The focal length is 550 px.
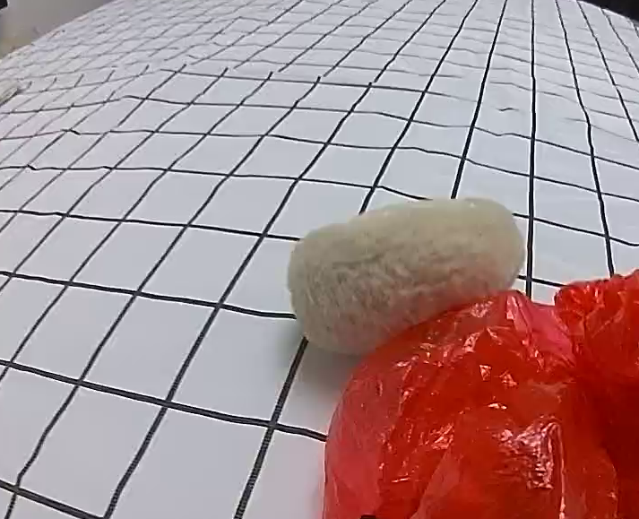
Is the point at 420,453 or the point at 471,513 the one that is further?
the point at 420,453

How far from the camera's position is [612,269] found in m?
0.224

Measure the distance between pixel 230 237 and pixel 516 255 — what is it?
132 mm

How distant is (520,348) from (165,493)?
4.35 inches

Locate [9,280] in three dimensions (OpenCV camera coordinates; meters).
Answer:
(-0.152, 0.000, 0.239)

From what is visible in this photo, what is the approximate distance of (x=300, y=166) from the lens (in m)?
0.296

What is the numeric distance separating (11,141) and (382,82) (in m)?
0.285

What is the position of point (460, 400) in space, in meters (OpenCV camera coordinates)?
(0.029, 0.029, 0.107)

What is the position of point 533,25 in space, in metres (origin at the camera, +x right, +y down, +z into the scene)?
(0.237, -0.299, 0.596)

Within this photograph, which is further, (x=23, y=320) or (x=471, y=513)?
(x=23, y=320)

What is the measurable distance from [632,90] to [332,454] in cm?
46.2

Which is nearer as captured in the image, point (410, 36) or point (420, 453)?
point (420, 453)

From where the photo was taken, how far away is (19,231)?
27.0cm

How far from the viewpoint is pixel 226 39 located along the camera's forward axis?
1.682 feet

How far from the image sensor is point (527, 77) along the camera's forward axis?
0.425 metres

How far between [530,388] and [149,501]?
115mm

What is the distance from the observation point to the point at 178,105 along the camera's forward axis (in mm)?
379

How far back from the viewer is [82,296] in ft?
0.733

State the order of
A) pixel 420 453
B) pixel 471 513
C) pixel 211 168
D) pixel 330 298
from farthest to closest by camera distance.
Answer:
pixel 211 168, pixel 330 298, pixel 420 453, pixel 471 513

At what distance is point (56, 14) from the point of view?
5.315ft

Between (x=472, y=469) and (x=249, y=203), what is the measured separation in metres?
0.202

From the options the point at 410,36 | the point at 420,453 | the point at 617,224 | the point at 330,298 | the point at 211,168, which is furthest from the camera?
the point at 410,36

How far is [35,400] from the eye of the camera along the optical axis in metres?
0.181
